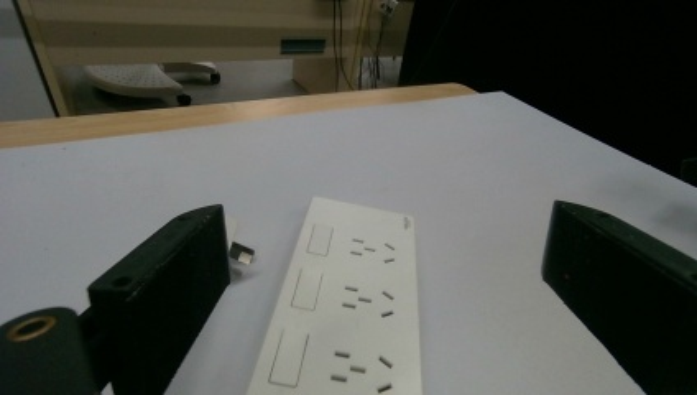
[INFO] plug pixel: <240, 252>
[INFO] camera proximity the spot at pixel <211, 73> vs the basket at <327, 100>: Not in view.
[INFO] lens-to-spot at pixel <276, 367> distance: 18 centimeters.
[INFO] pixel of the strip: <346, 313>
